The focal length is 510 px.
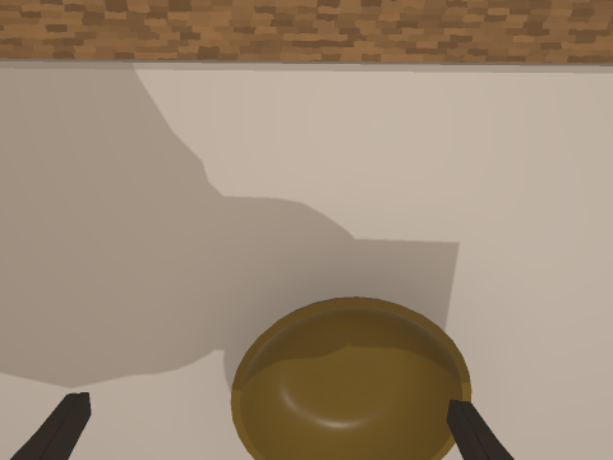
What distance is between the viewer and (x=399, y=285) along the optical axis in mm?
178

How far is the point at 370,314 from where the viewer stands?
17.3cm

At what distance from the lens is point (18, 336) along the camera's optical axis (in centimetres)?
18.1

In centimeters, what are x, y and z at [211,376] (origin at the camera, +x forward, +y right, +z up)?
(18.9, -3.6, -5.5)

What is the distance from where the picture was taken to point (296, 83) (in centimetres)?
15.4

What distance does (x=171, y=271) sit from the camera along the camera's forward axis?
0.570 feet

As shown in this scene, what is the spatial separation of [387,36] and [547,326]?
2.057ft

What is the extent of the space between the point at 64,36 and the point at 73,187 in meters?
0.668

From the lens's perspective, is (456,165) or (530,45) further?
(530,45)

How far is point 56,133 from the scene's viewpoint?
0.156m

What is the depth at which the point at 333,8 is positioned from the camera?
714mm

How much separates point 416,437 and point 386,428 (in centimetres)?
1.2

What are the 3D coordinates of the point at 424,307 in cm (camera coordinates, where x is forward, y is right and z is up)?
(18.1, 4.2, -2.7)

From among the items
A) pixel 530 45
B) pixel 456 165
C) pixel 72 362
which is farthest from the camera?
pixel 530 45

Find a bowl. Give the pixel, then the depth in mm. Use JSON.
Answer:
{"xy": [349, 385], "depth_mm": 187}

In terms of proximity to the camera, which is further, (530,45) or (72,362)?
(530,45)

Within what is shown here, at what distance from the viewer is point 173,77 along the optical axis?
0.498 ft

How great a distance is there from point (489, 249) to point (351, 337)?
0.184 feet
